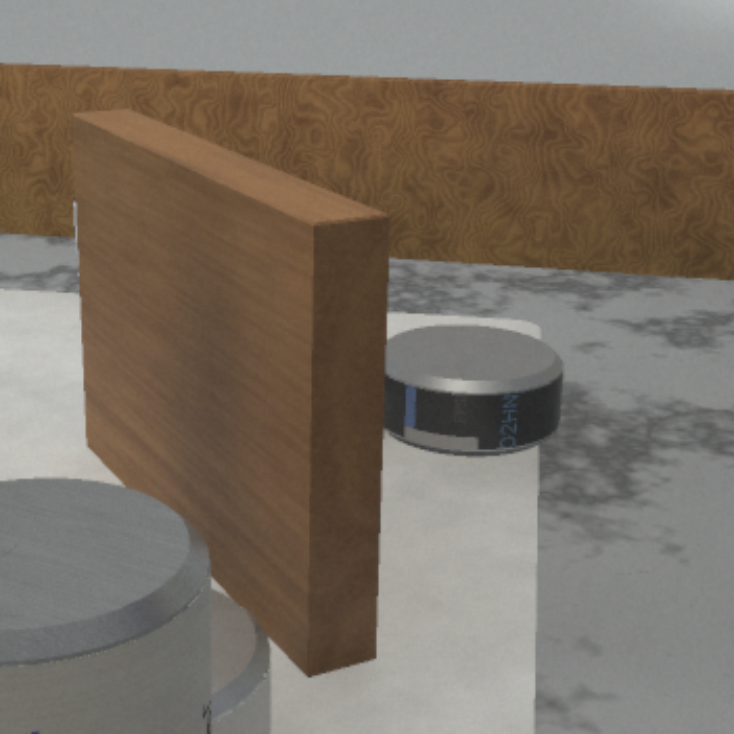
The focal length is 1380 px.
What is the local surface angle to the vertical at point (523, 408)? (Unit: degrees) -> 0°.
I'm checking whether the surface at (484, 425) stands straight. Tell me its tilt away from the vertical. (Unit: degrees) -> 0°.
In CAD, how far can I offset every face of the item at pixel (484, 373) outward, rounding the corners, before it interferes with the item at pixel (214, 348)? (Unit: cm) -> 9.8 cm.
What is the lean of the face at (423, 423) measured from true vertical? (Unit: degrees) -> 0°.
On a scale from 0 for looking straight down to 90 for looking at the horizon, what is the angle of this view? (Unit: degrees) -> 70°.
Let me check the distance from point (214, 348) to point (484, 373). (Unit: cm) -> 17.4 cm.
